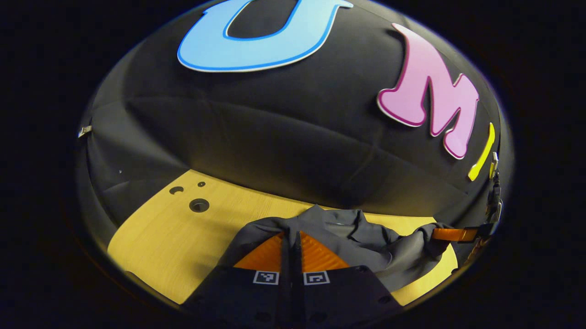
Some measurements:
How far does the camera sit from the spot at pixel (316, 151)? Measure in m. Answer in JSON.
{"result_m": 0.265}
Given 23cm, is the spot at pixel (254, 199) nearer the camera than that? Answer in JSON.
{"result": false}
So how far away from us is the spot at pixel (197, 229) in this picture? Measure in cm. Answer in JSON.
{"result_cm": 23.3}
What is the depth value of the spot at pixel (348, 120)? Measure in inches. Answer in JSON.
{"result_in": 8.6}
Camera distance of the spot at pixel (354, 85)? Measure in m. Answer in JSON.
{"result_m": 0.180}
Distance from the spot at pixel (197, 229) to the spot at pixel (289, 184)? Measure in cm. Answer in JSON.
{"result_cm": 23.9}
